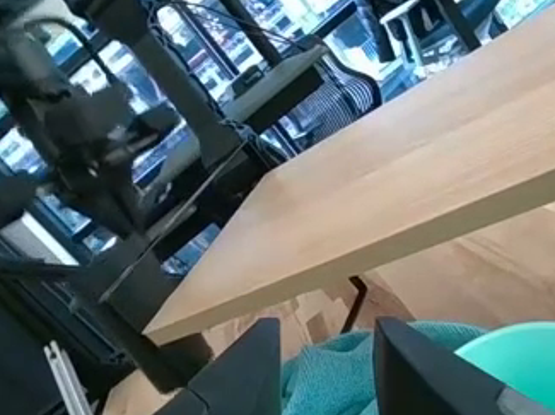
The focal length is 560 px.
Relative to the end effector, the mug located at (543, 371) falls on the right.
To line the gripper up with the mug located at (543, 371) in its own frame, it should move 9.6 cm to the right and 7.1 cm down.
